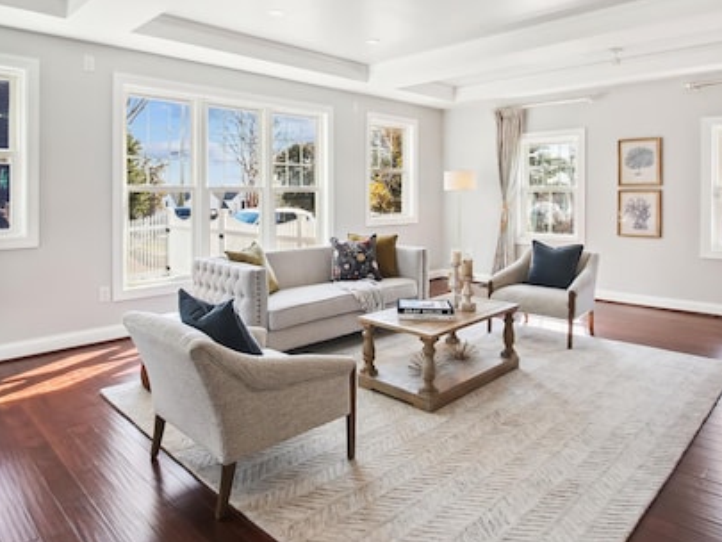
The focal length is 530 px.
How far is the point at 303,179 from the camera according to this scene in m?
6.20

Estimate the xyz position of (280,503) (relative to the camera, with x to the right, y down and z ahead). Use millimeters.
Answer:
(-342, 968, 2297)

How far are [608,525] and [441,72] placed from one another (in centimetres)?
461

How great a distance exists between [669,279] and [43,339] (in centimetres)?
630

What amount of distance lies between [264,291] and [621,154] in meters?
4.69

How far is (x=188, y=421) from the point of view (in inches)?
92.0

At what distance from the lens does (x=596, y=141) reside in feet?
21.2

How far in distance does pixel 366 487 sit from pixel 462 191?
5924 mm

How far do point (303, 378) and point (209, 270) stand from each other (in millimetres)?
2220

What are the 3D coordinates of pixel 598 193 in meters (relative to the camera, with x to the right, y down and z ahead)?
(2.87, -0.96, 6.57)

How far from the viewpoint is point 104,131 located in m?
4.42

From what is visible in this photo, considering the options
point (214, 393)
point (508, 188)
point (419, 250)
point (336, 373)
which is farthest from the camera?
point (508, 188)

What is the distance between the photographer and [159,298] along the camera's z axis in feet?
16.2

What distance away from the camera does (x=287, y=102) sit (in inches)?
228

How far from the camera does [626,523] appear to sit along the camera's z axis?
87.8 inches

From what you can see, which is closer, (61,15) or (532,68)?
(61,15)

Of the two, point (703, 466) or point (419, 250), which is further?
point (419, 250)

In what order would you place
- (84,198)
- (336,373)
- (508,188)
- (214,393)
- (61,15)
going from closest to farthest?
(214,393) < (336,373) < (61,15) < (84,198) < (508,188)

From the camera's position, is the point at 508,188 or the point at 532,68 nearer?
the point at 532,68

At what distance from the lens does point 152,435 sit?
2.82 meters

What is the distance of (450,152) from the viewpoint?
7.92m

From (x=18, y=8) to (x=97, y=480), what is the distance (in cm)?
312

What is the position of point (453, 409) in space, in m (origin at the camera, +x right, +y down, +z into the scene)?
(0.55, 0.82, 3.29)
